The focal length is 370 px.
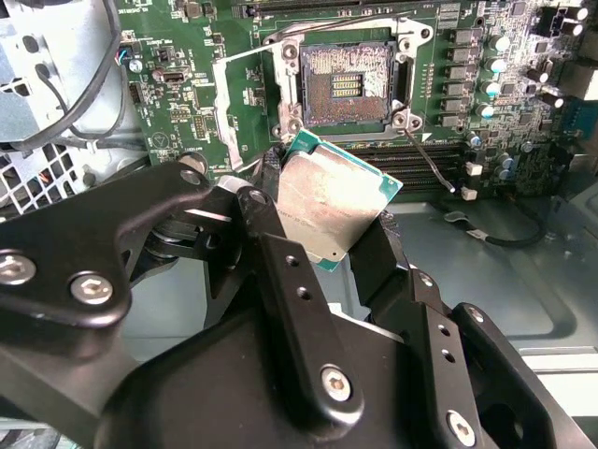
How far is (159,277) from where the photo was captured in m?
0.237

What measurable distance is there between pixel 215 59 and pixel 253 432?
22.5cm

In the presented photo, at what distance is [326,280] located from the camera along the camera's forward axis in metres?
0.222

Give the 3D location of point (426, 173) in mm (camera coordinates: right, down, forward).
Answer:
(95, -36, 272)

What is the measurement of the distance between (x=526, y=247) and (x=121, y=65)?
281mm

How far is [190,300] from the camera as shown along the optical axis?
0.217 meters

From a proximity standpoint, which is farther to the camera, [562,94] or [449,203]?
[449,203]

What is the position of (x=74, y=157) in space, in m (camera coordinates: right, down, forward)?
(-0.170, -0.049, 0.278)

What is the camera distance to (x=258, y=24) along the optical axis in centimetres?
22.1

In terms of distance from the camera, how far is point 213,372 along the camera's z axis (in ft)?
0.203

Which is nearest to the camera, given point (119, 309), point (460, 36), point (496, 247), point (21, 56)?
point (119, 309)

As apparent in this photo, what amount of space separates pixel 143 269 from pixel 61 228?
0.037 m

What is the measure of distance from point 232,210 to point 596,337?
0.184m

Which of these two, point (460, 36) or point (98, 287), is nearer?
point (98, 287)

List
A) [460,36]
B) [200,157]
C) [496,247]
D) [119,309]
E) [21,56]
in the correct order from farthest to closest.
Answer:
[200,157]
[496,247]
[460,36]
[21,56]
[119,309]

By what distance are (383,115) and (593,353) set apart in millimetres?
173

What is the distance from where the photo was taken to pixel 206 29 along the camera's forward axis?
0.730 feet

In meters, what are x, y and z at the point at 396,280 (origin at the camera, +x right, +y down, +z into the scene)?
(0.032, 0.019, 0.121)

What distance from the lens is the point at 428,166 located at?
26.8 centimetres

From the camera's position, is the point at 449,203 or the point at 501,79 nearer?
the point at 501,79

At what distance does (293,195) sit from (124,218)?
72 mm

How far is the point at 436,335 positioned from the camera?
0.088 metres

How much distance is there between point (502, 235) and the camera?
25.0 centimetres
